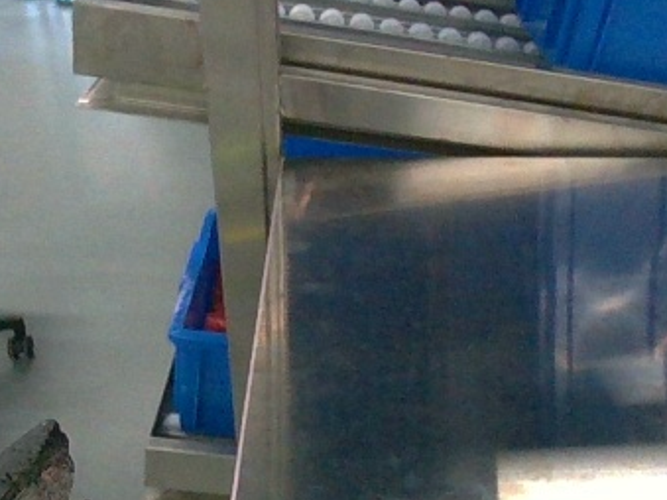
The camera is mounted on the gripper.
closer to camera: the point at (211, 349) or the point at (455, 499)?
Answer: The point at (455, 499).
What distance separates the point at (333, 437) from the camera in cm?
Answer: 40.5 cm.
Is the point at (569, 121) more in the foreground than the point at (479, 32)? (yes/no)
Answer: Yes.
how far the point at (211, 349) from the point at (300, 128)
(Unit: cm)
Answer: 34.2 cm.
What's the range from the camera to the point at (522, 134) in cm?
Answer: 76.0 cm.
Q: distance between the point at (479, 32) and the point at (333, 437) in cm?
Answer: 77.1 cm.
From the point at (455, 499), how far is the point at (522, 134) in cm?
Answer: 47.0 cm.
